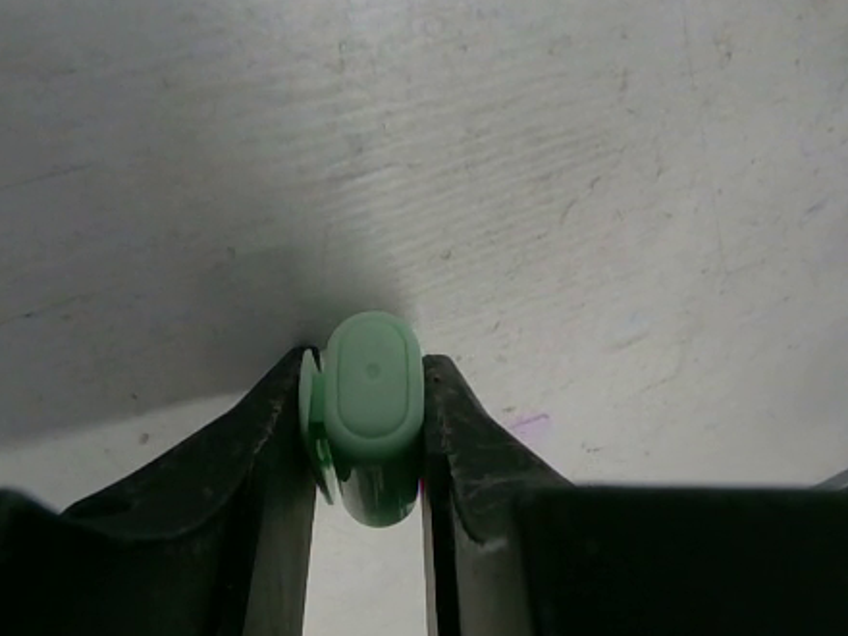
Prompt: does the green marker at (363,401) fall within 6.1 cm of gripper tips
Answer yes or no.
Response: Yes.

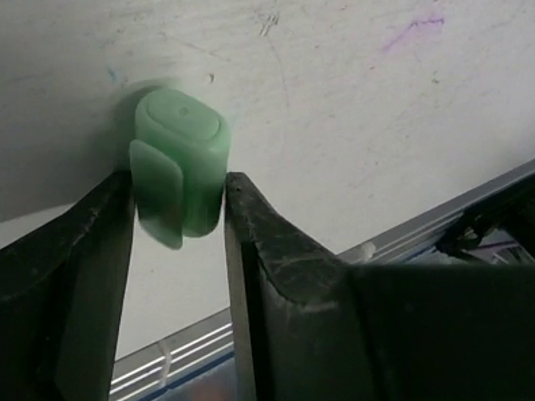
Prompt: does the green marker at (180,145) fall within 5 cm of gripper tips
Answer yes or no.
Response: Yes.

